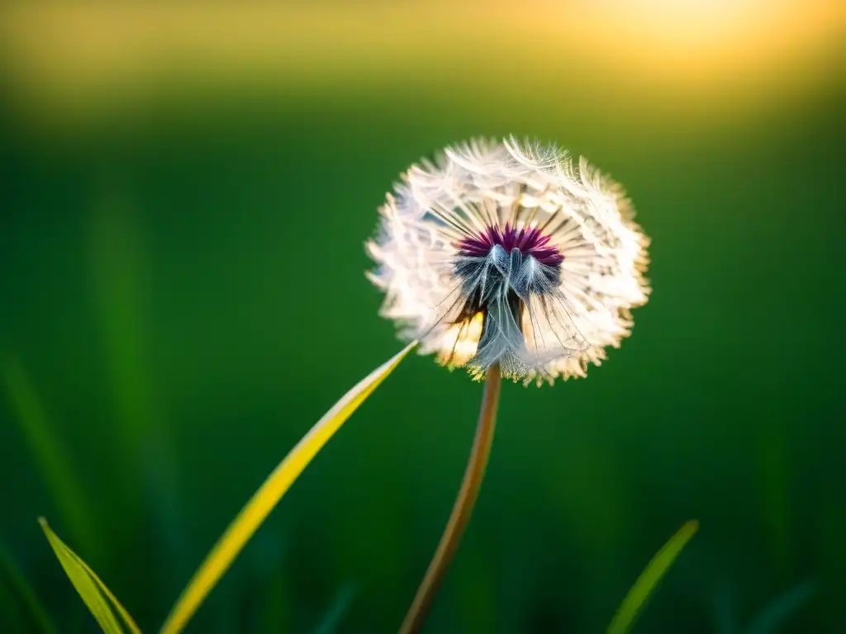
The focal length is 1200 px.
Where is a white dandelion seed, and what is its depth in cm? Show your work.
Pixel: (511, 261)
Endpoints: (379, 234), (648, 289)
Span in pixels = √((648 − 379)² + (289 − 234)²) = 275 px
True span ≈ 4.3 cm
Depth = focal length × true span ÷ span in pixels = 1200 × 4.3 ÷ 275 = 18.8 cm
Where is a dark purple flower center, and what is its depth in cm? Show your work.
Pixel: (511, 243)
Endpoints: (459, 241), (560, 252)
Span in pixels = √((560 − 459)² + (252 − 241)²) = 102 px
True span ≈ 1.6 cm
Depth = focal length × true span ÷ span in pixels = 1200 × 1.6 ÷ 102 = 18.8 cm
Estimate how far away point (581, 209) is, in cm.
18.6
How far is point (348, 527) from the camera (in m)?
0.243
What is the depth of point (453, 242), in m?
0.190
